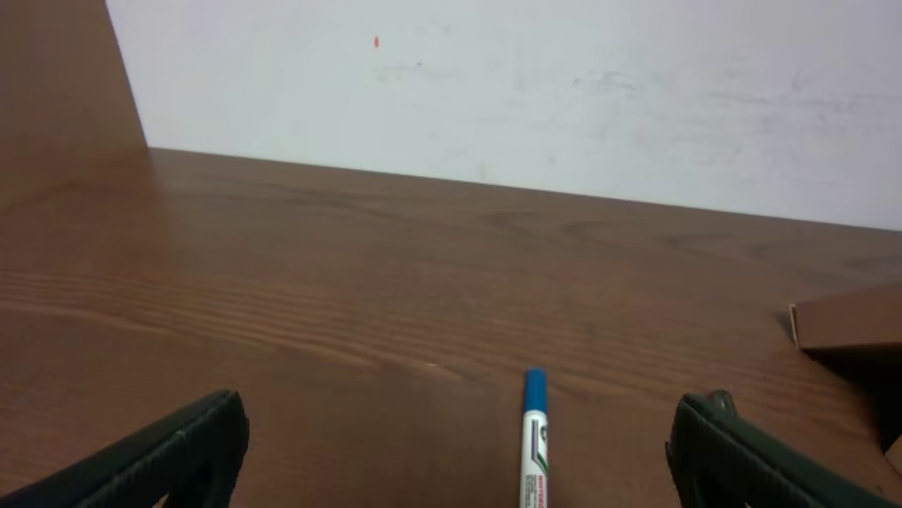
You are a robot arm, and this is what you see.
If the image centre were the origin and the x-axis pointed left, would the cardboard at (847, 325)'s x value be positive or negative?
negative
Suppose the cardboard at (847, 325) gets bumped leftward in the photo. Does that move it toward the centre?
yes
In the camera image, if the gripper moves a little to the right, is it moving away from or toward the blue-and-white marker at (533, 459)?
toward
